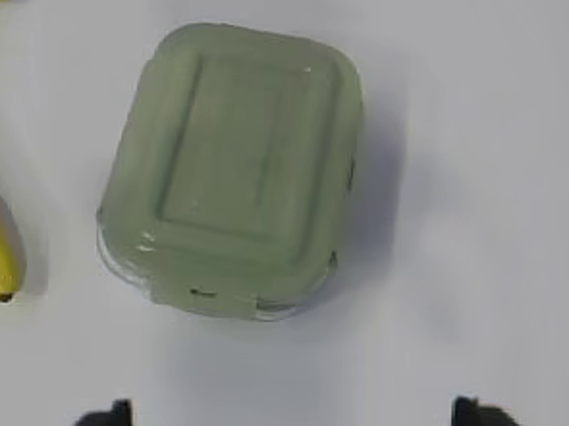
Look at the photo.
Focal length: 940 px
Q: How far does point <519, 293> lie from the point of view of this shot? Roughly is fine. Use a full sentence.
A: Point <519, 293> is at a depth of 46 cm.
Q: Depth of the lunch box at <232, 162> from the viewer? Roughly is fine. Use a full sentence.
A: The z-distance from the camera to the lunch box at <232, 162> is 42 cm.
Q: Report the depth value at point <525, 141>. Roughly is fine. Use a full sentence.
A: The distance between the lens and point <525, 141> is 50 cm.
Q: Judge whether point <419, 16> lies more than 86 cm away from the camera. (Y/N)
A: N
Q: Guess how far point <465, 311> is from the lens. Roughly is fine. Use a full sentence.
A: Along the camera's viewing axis, point <465, 311> is 45 cm out.
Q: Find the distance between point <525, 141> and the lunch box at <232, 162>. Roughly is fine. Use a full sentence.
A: The segment joining point <525, 141> and the lunch box at <232, 162> has a length of 17 cm.
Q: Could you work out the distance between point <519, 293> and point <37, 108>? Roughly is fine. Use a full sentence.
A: The distance of point <519, 293> from point <37, 108> is about 26 cm.
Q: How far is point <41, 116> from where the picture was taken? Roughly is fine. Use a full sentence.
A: The image puts point <41, 116> at a depth of 50 cm.
